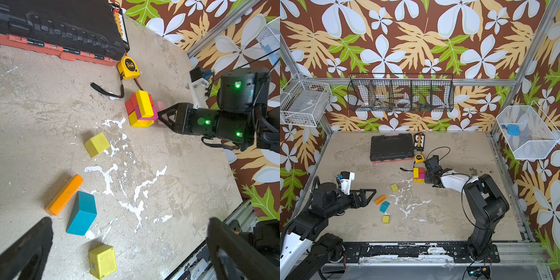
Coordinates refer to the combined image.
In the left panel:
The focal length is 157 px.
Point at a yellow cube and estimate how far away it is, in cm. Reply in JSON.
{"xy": [103, 261], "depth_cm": 22.4}
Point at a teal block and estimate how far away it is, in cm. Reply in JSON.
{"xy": [81, 213], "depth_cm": 22.9}
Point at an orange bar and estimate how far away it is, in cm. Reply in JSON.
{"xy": [65, 195], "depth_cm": 22.1}
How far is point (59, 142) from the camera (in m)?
0.27
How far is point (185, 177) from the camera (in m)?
0.46
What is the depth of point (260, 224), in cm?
42.0
